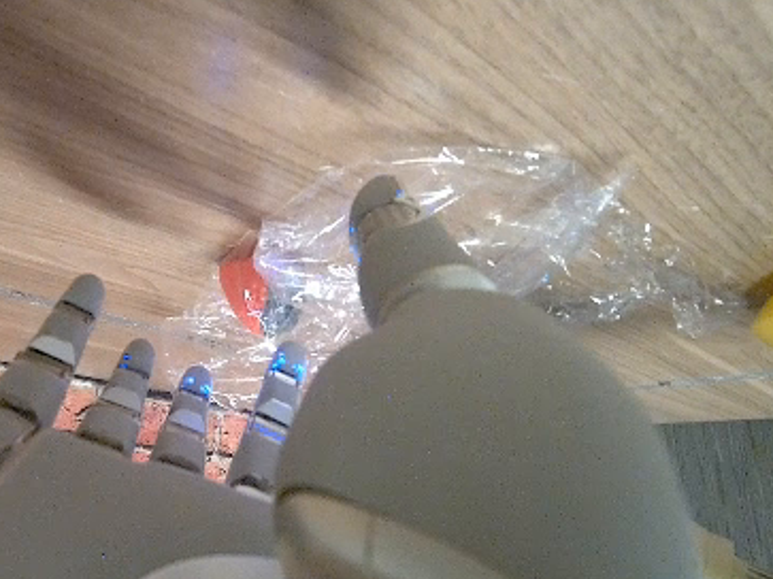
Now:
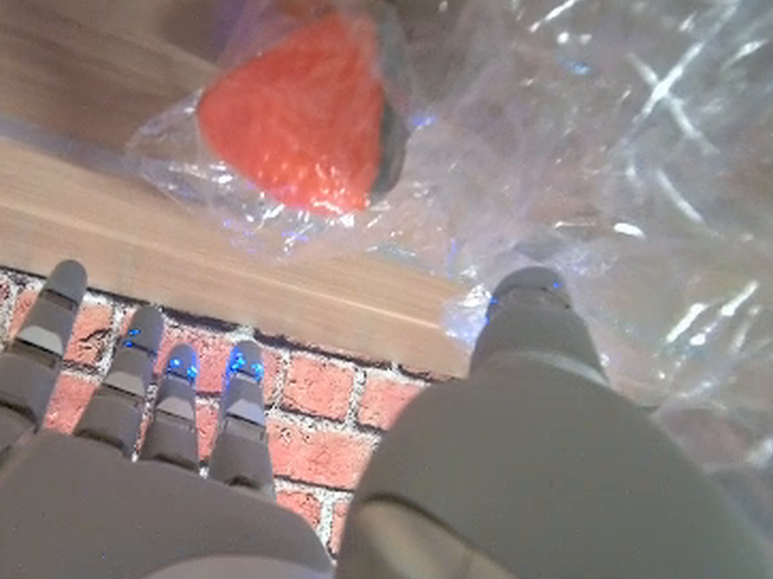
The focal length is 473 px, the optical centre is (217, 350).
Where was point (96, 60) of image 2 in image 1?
[170, 304]
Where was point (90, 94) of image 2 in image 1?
[159, 310]
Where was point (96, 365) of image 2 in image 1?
hidden
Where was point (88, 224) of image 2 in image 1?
[113, 346]
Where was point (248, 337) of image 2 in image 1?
hidden
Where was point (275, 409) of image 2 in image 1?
[212, 452]
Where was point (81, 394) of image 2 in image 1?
hidden
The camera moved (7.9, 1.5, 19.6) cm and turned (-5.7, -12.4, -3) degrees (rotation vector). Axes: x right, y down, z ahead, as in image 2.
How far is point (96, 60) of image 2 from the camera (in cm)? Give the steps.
Same point in image 1: (170, 304)
Lens distortion: small, but non-square pixels can throw off triangulation
Depth: about 14.1 cm
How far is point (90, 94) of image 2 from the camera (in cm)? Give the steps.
Same point in image 1: (159, 310)
Lens distortion: small, but non-square pixels can throw off triangulation
Depth: about 15.8 cm
